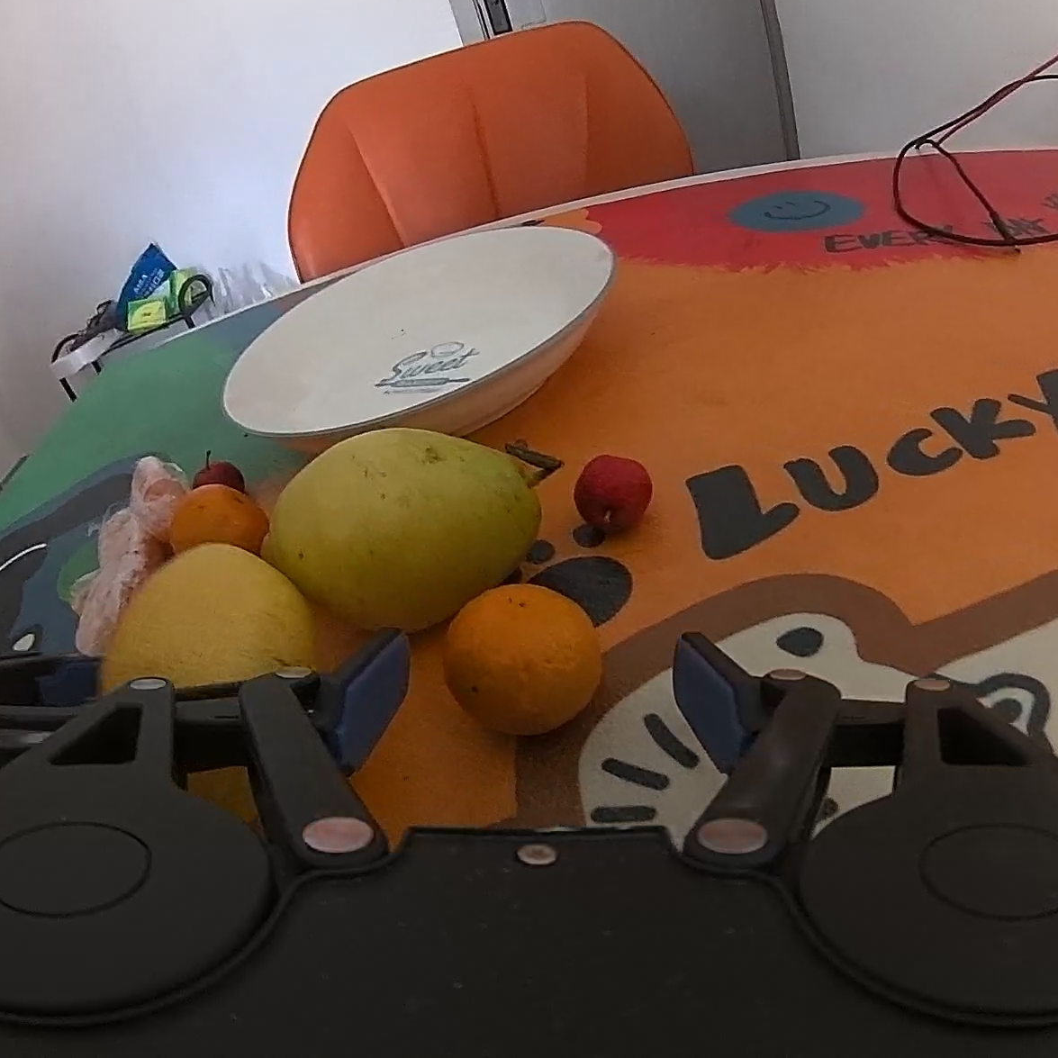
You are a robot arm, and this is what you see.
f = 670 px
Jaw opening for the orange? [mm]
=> 40 mm.
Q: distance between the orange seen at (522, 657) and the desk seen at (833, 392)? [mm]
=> 172 mm.
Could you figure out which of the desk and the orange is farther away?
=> The desk.
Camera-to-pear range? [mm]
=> 177 mm.
